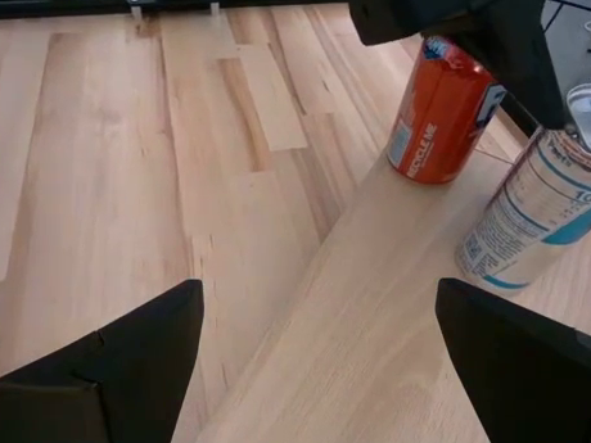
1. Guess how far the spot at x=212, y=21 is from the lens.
58.3 cm
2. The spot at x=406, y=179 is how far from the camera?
35.5 cm
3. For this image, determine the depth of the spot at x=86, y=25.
54.9 cm
